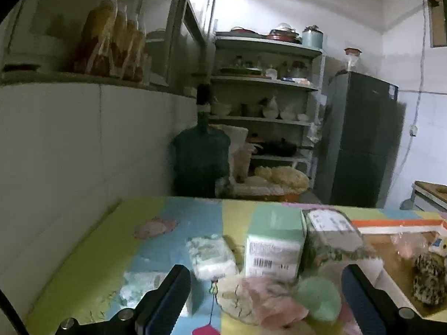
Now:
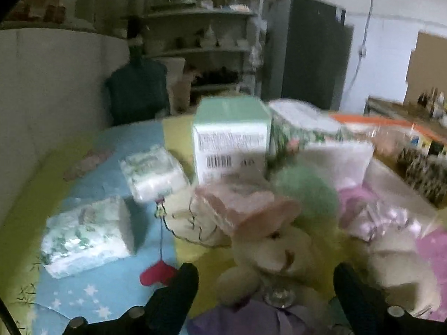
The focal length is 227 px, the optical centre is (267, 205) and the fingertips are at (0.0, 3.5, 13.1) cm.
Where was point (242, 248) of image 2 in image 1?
[264, 331]
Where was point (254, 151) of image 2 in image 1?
[289, 260]
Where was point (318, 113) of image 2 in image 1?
[346, 226]
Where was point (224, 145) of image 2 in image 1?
[268, 253]
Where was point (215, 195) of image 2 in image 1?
[255, 290]
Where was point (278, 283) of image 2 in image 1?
out of view
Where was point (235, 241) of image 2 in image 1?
[261, 326]
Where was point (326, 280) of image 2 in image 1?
out of view
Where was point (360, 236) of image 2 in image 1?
[351, 333]
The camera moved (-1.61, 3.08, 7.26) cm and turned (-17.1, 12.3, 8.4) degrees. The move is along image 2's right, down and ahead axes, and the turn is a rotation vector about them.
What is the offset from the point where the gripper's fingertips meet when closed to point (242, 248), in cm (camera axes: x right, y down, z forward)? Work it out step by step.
Same point in image 1: (264, 331)
Lens distortion: too large to triangulate
Depth by eye ~ 11.6 cm
Right of the camera = (x - centre x) * depth / focal length = (242 - 267) * 11.6 / 227 = -1.3 cm
Down from the camera = (y - centre y) * depth / focal length = (248 - 205) * 11.6 / 227 = 2.2 cm
Offset = (right, down, depth) - fingertips = (-1.3, 2.2, 11.6) - (0.0, 3.5, 13.1) = (-1.3, -1.3, -1.5) cm
Is that point where the fingertips would close? maybe
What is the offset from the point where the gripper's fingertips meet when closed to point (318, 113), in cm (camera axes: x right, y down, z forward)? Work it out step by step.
Same point in image 1: (346, 226)
Lens distortion: too large to triangulate
Depth by eye ~ 23.1 cm
Right of the camera ~ 5.6 cm
Down from the camera ~ -10.1 cm
Offset = (right, down, depth) - fingertips = (5.6, -10.1, 23.1) - (0.0, 3.5, 13.1) = (5.6, -13.6, 10.0) cm
Is that point where the fingertips would close? no
